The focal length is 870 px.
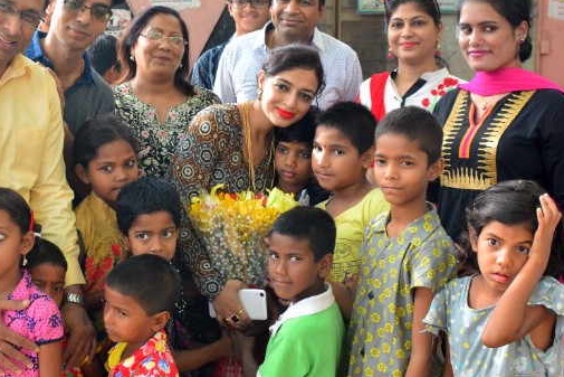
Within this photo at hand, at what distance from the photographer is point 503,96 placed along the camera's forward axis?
271 centimetres

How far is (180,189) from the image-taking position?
2876 mm

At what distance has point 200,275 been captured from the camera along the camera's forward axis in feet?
9.11

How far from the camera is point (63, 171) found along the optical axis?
2697 mm

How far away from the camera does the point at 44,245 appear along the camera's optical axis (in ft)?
8.39

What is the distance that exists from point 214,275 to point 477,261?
0.80m

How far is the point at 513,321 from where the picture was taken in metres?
2.32

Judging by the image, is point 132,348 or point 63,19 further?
point 63,19

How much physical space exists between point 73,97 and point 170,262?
0.85 meters

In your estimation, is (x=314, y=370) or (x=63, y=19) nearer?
(x=314, y=370)

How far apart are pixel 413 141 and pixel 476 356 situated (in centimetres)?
61

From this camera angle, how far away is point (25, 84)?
8.52 feet

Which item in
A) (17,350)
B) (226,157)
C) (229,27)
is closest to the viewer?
(17,350)

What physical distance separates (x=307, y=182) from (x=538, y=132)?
0.77 meters

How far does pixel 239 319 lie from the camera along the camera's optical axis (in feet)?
8.62

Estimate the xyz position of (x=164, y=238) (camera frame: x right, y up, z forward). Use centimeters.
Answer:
(-36, -15, 261)

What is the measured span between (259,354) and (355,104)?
33.3 inches

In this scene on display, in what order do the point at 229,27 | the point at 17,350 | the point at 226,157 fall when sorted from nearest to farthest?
the point at 17,350
the point at 226,157
the point at 229,27

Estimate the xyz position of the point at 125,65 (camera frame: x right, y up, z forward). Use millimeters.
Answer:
(-739, 580, 4030)

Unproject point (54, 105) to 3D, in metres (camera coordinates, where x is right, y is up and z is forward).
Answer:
(-0.72, 0.26, 2.67)

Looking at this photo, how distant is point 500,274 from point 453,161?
49cm

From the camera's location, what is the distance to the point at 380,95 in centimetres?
351

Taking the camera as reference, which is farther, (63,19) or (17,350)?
(63,19)
